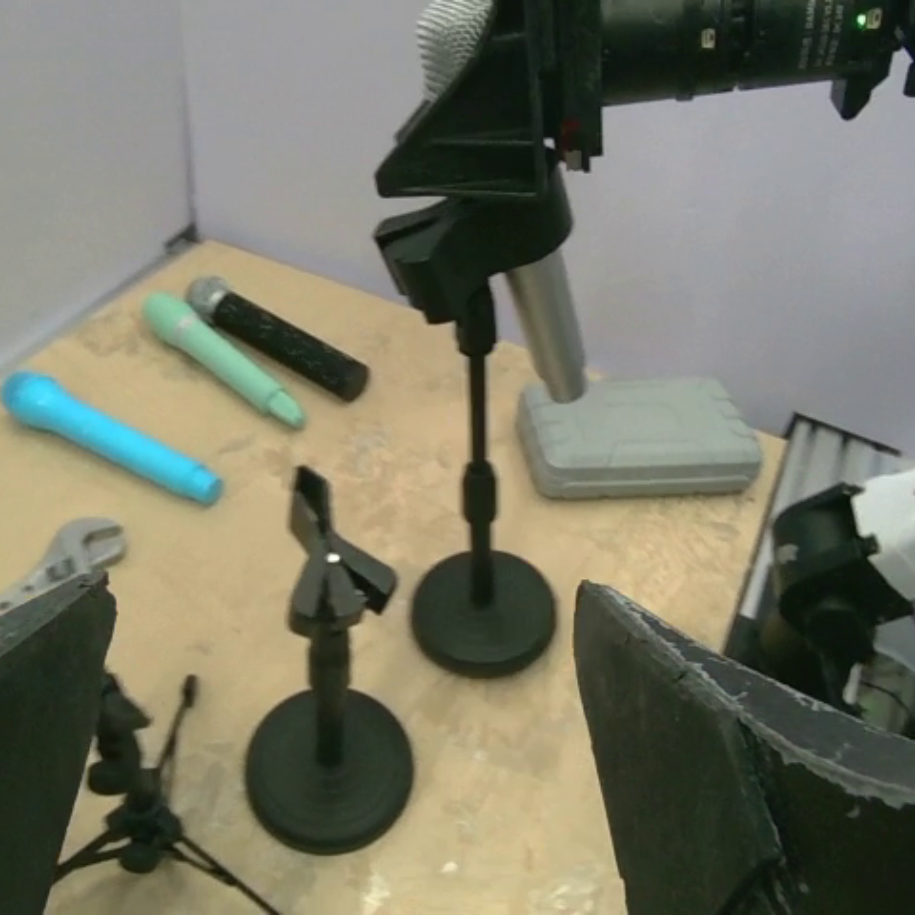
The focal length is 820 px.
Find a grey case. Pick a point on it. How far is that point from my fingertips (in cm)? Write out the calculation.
Where the fingertips would meet: at (343, 600), depth ≈ 14.8 cm
Grey case: at (652, 437), depth ≈ 71.2 cm
Ahead = object depth - fingertip depth = 71.2 - 14.8 = 56.4 cm
Right of the fingertips ≈ 23.8 cm
Down from the fingertips ≈ -4.8 cm
Total distance = √(ahead² + right² + down²) = √(56.4² + 23.8² + (-4.8)²) = 61.4 cm
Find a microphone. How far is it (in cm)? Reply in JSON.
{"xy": [450, 48], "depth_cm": 33.4}
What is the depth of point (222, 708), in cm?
56.0
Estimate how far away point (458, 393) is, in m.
0.818
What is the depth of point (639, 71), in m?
0.310
